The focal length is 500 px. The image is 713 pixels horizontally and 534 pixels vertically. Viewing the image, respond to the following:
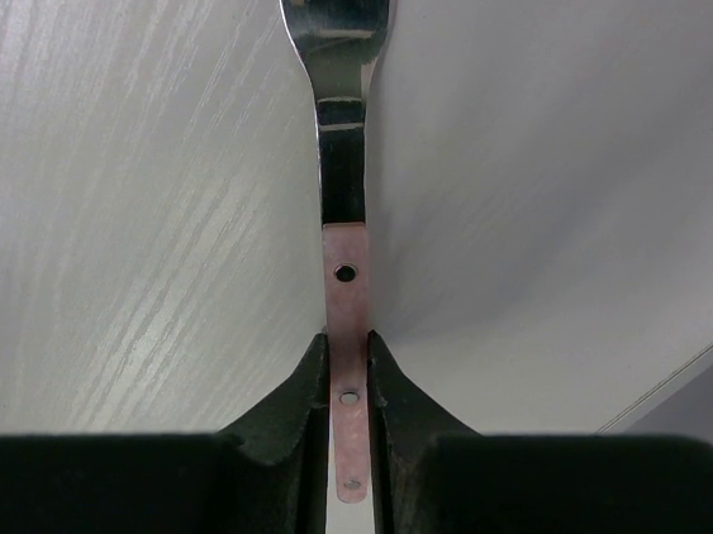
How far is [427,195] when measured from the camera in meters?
0.12

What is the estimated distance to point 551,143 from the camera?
0.391 ft

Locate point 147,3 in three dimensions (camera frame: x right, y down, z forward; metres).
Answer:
(-0.042, -0.053, 0.100)

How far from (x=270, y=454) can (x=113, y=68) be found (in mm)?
87

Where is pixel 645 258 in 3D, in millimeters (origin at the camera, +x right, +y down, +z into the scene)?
(81, -2, 138)

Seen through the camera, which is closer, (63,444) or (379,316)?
(63,444)

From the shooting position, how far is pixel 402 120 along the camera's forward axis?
0.11 m

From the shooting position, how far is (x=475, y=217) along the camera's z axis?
12.8 cm

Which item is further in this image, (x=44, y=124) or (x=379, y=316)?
(x=379, y=316)

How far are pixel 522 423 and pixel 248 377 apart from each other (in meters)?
0.10

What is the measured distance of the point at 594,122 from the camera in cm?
11.7

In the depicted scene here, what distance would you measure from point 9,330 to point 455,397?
0.14 m

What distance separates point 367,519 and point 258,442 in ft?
0.46

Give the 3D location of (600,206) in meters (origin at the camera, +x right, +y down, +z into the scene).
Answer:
(0.063, -0.016, 0.129)

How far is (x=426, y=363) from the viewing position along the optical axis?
0.15 m

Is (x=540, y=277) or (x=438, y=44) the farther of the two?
(x=540, y=277)

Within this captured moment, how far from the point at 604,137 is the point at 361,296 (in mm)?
71

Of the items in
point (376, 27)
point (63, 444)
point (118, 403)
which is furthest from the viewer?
point (118, 403)

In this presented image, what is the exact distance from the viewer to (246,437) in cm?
7.9

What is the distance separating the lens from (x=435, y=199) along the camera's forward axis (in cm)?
12.5

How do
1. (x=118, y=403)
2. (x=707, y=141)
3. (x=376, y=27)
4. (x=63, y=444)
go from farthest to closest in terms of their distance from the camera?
1. (x=118, y=403)
2. (x=707, y=141)
3. (x=376, y=27)
4. (x=63, y=444)

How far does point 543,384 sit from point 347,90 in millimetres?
113

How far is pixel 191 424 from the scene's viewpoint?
16.2 cm
